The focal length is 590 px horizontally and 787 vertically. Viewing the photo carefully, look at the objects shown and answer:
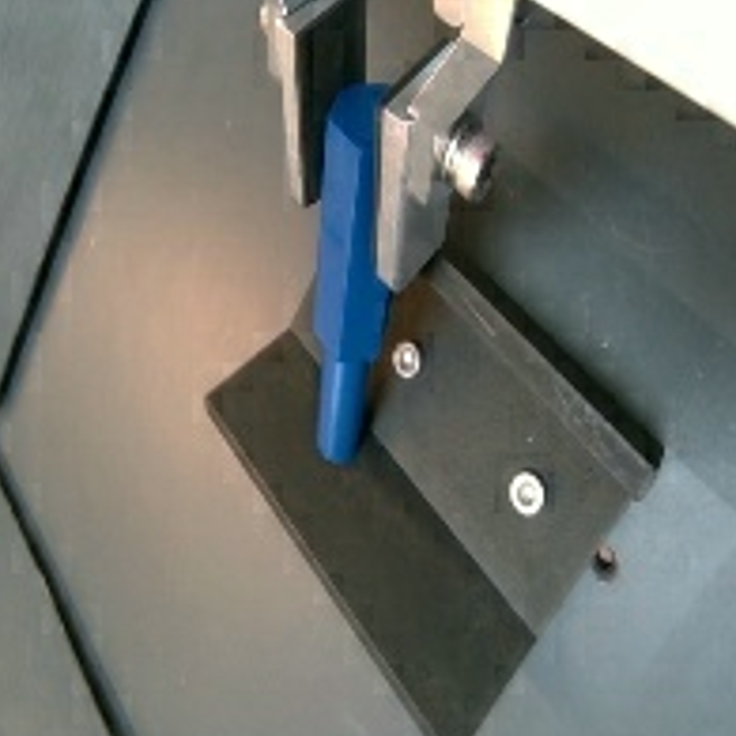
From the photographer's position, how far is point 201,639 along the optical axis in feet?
0.85

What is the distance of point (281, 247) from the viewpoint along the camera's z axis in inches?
9.47

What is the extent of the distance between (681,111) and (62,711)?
0.32 m

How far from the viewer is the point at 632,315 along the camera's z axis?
0.18 m

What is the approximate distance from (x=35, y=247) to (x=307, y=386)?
0.18 metres

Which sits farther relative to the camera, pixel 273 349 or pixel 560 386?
pixel 273 349

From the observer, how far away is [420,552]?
0.19 meters

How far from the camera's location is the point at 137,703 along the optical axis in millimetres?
277

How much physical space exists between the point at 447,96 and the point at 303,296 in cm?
13.6

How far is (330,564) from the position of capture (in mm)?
187

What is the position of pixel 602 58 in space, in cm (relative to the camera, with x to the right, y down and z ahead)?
(7.4, -7.4, 18.7)

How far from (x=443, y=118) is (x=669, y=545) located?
0.12m

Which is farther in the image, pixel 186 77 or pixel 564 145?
pixel 186 77

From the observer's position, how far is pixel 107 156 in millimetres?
292

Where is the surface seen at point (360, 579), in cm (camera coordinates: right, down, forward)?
(-0.3, 4.9, 18.6)

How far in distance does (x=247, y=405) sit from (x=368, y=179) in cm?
9.6

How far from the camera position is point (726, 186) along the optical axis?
169 mm

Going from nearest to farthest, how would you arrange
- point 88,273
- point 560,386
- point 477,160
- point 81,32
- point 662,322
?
point 477,160, point 560,386, point 662,322, point 81,32, point 88,273

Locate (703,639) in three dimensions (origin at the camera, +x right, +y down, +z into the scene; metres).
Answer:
(0.094, 0.057, 0.172)

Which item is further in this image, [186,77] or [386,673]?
[186,77]

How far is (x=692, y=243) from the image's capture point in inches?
6.80

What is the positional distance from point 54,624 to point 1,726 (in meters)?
0.04

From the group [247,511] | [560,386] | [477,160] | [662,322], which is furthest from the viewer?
[247,511]
